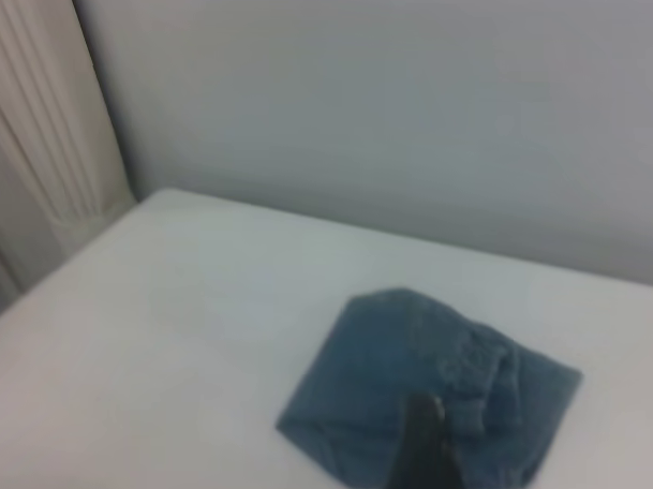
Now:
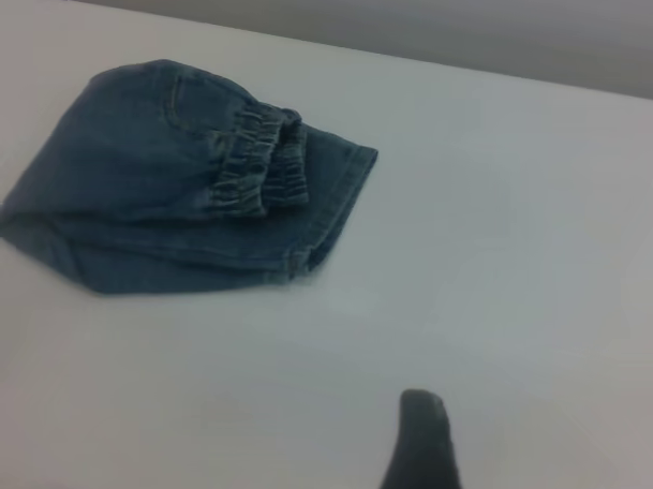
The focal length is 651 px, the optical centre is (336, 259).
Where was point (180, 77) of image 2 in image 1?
[418, 310]
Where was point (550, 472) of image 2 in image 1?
out of view
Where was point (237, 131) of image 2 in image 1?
[463, 361]
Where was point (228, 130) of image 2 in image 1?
[456, 359]
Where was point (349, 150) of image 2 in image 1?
[555, 371]
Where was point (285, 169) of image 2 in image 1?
[502, 395]
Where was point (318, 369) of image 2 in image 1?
out of view
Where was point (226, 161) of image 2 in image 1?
[455, 388]
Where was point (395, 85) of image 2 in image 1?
[597, 304]
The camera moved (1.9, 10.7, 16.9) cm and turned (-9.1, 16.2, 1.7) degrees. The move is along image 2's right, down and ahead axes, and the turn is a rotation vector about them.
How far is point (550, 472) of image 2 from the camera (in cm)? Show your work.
Same point in image 1: out of view, so can't triangulate
Depth by eye ≈ 44.6 cm
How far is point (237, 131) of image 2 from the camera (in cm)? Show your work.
Same point in image 1: (463, 361)
Lens distortion: small
Without the rotation = (463, 361) rotated by (9.1, -16.2, -1.7) degrees = (278, 254)
Disparity in y = 254 − 131 = 123 px
Pixels from centre = 254 − 259 = -5 px
Depth = (focal length × move down − pixels from centre × move ahead) ÷ disparity = (651 × 10.7 − (-5) × 16.9) ÷ 123 = (6965.7 − (-84.5)) ÷ 123 = 7050.2 ÷ 123 = 57.3 cm
